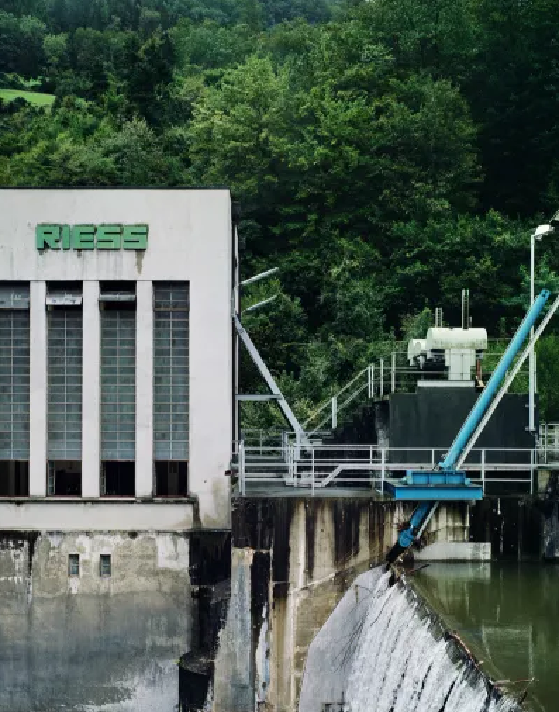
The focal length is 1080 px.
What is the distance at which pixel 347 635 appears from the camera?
22.6 m

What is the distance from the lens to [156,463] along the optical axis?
90.8ft

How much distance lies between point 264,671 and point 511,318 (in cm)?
2740

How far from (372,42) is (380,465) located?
39.0 meters

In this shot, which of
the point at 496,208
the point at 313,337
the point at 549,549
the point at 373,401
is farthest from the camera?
the point at 496,208

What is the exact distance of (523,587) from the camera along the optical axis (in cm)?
2207

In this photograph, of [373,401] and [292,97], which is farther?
[292,97]

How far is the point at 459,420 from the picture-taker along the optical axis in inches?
1059

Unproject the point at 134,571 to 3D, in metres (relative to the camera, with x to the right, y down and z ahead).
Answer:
(-3.66, 5.46, 27.09)

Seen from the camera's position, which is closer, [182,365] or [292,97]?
[182,365]

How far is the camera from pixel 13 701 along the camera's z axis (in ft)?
88.1

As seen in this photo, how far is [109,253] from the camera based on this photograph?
1091 inches

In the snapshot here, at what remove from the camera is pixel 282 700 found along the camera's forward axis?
74.3 ft

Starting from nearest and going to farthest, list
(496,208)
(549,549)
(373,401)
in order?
(549,549)
(373,401)
(496,208)

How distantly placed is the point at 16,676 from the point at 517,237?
28.9m

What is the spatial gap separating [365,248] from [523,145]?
38.3 feet

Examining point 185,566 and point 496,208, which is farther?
point 496,208

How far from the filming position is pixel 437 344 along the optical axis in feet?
96.4

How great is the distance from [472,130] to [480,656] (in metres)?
39.0

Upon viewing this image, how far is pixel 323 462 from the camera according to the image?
23571 millimetres

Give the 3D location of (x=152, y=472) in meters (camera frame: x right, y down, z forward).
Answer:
(-3.23, 2.96, 27.45)

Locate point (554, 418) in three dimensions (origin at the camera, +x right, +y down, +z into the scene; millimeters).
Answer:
(9604, 2203, 38280)

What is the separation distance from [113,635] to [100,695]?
156 cm
